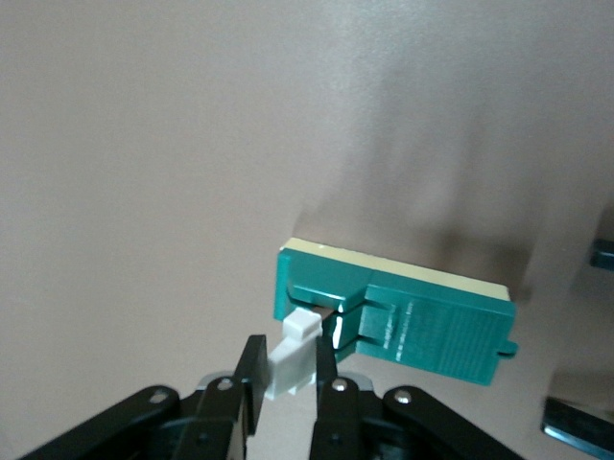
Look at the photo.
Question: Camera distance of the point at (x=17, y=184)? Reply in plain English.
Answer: The point at (x=17, y=184) is at a depth of 281 mm.

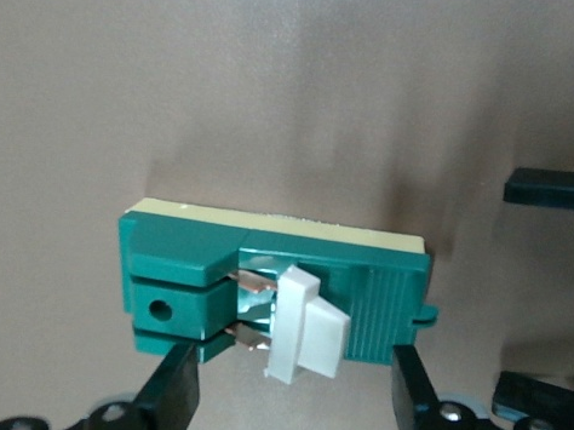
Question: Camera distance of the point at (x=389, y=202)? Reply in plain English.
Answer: The point at (x=389, y=202) is at a depth of 182 mm.

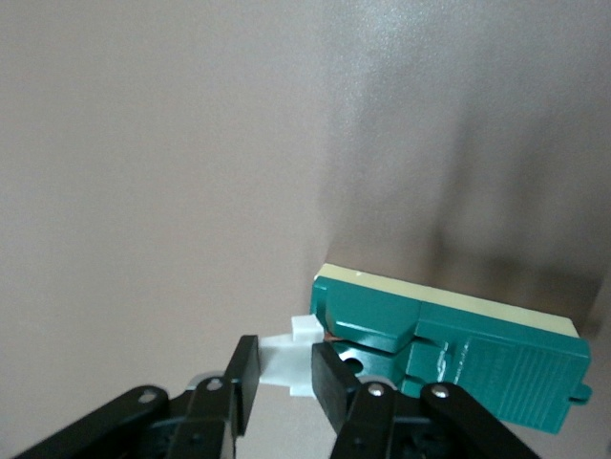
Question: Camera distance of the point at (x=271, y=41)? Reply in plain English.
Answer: The point at (x=271, y=41) is at a depth of 171 mm.

